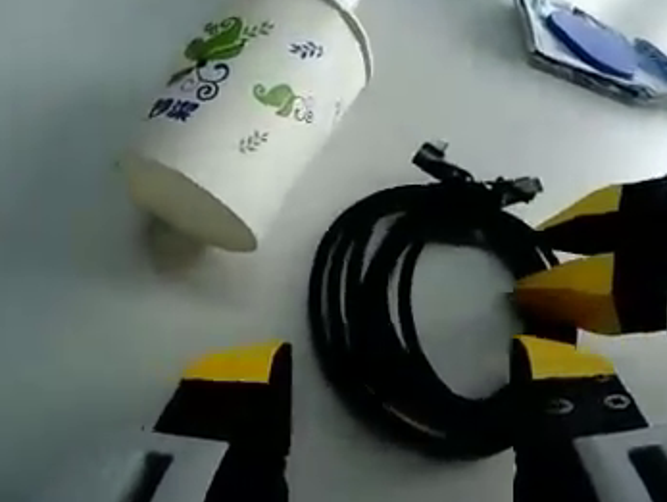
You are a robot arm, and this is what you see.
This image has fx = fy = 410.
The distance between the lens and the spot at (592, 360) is 9 cm.
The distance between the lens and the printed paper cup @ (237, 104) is 10 cm.
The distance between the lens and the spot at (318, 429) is 13 cm.
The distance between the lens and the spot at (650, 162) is 23 cm.
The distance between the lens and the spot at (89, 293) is 13 cm.
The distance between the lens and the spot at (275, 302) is 14 cm.
